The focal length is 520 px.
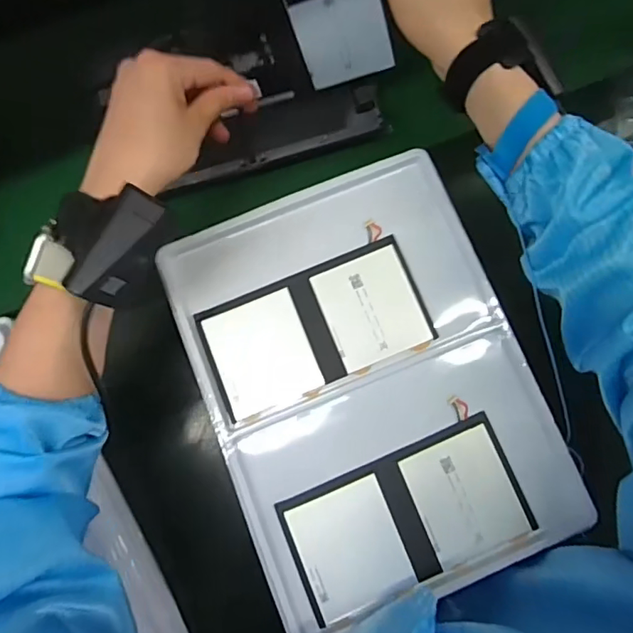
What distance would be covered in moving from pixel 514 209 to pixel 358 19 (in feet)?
0.650

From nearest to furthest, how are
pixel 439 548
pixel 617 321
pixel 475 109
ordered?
pixel 617 321 → pixel 475 109 → pixel 439 548

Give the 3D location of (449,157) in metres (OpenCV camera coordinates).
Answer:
(0.124, -0.148, 0.471)

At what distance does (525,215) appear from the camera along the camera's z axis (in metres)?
0.350

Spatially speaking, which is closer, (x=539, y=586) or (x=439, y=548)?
(x=539, y=586)

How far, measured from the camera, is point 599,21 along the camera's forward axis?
47.6 centimetres

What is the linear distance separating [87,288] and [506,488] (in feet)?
1.054

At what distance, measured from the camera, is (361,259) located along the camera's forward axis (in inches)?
16.46

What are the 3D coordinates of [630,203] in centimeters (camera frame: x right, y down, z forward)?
(19.0, -6.9, 30.2)

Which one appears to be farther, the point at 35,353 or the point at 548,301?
the point at 548,301

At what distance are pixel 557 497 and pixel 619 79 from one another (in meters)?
0.379

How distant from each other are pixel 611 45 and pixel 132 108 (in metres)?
0.437

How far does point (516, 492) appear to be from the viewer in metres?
0.391

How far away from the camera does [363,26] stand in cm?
40.4

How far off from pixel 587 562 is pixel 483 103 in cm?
30.3

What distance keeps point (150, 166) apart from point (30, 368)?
5.70 inches

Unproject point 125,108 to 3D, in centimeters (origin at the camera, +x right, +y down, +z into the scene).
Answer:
(-12.4, -13.6, 33.8)

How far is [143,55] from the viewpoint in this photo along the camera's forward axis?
339 mm

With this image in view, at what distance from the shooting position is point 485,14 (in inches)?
12.90

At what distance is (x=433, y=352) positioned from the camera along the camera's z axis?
409mm

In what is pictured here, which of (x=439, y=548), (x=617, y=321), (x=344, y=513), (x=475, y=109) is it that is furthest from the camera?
(x=344, y=513)

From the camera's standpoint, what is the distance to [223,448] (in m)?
0.406
